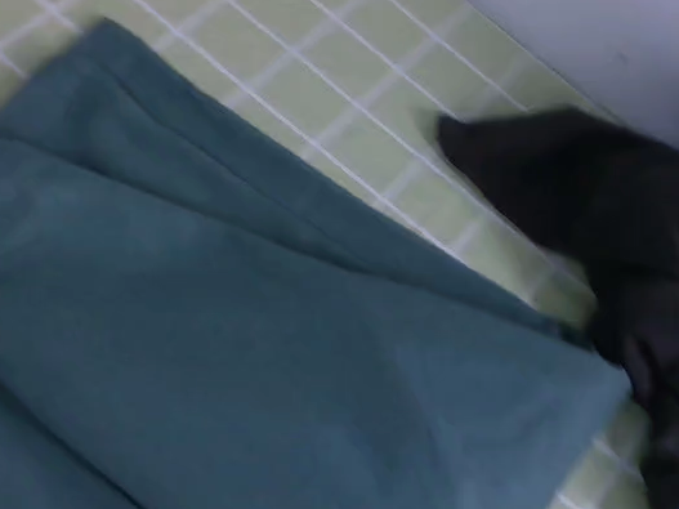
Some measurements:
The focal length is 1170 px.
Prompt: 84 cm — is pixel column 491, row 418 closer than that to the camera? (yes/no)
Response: Yes.

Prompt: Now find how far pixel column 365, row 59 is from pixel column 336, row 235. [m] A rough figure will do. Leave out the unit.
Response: 0.12

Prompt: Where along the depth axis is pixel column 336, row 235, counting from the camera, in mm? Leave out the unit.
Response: 571

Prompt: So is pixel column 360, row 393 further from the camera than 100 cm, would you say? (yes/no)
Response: No.

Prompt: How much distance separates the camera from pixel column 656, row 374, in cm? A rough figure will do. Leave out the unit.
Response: 56

